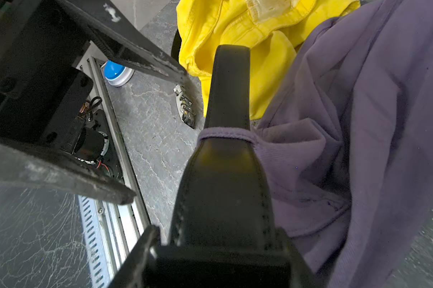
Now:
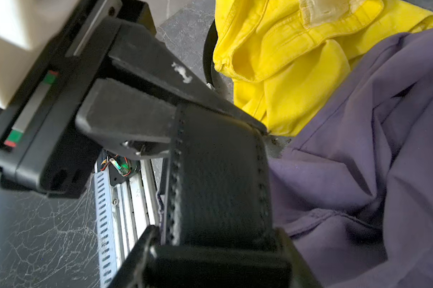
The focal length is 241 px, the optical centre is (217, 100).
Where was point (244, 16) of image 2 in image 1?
[203, 20]
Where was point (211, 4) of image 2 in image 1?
[174, 15]
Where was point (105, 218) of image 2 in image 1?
[92, 229]
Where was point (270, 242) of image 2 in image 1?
on the gripper
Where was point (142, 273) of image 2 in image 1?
on the gripper
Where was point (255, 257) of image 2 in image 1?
on the gripper
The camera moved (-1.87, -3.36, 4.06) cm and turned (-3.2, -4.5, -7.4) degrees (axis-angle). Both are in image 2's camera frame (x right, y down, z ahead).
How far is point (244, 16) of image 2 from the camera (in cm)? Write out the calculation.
Same point in image 1: (203, 20)
Lens distortion: small, but non-square pixels can throw off triangulation
Depth ≈ 40.7 cm
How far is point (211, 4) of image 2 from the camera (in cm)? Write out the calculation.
Same point in image 1: (174, 15)
Lens distortion: small, but non-square pixels can throw off triangulation
Depth ≈ 59.0 cm
